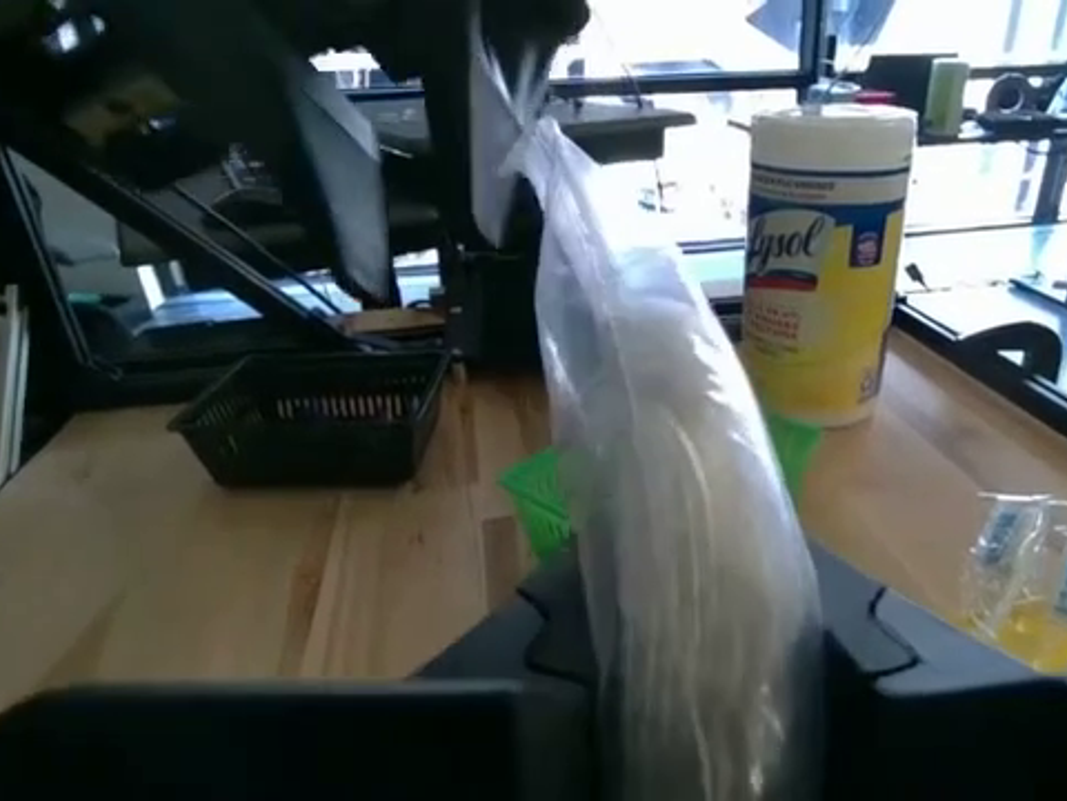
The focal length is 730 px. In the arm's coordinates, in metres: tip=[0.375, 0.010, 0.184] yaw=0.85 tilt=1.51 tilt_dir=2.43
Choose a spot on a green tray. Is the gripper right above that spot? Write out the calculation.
Green tray: pixel (530, 479)
Where the gripper would land: (688, 526)
Offset right in the picture ~ -0.064 m
Offset up in the picture ~ 0.238 m
Picture right, in the arm's axes = (cos(yaw), sin(yaw)) = (cos(0.85), sin(0.85)) = (0.660, 0.751)
Picture up, in the arm's axes = (-sin(yaw), cos(yaw)) = (-0.751, 0.660)
Move = offset right * picture right + offset up * picture up = -0.064 * (0.660, 0.751) + 0.238 * (-0.751, 0.660) = (-0.221, 0.109) m
Target = tip + move = (0.375, 0.010) + (-0.221, 0.109) = (0.154, 0.119) m
Distance to move = sqrt((-0.221)**2 + 0.109**2) = 0.246 m
Lined up (within 0.02 m)? 0.246 >= 0.02, so no
